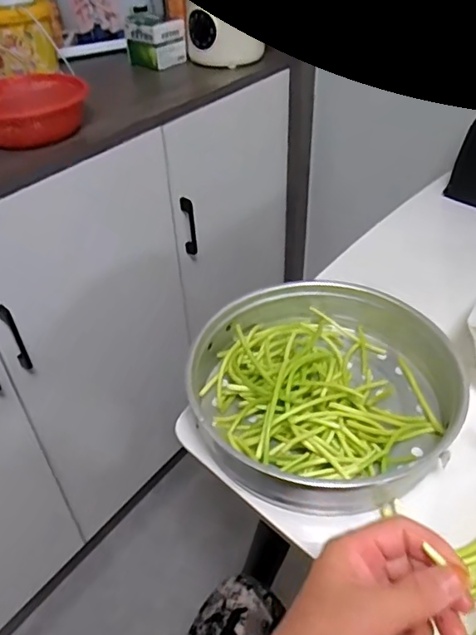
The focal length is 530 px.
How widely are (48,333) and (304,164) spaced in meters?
0.721

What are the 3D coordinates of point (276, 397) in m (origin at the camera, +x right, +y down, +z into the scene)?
(0.036, 0.076, 0.505)

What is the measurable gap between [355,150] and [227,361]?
0.847 meters

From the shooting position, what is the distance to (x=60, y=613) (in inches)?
43.88

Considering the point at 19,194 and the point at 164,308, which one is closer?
the point at 19,194

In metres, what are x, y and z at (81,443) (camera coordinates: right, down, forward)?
(-0.296, 0.238, 1.012)

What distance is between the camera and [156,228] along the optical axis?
94.2 centimetres

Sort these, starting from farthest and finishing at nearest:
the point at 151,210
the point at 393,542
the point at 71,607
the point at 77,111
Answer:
the point at 71,607, the point at 151,210, the point at 77,111, the point at 393,542

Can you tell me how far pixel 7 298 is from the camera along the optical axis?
0.746 metres

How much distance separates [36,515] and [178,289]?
0.505 m

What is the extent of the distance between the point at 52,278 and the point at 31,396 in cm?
20.4

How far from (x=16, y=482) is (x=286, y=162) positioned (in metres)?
0.847

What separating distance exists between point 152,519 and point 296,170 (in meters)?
0.875

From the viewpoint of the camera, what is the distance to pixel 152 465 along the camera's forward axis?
1203 millimetres

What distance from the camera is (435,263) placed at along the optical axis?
0.753 m

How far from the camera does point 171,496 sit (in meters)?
1.267

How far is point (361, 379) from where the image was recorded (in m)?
0.581

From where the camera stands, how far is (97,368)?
0.968 metres

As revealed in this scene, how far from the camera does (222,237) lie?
110.5 cm

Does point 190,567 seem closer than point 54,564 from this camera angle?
No

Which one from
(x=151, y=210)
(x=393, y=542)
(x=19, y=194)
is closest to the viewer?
(x=393, y=542)

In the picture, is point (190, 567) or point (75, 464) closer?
point (75, 464)

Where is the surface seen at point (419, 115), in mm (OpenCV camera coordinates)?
(406, -452, 1192)
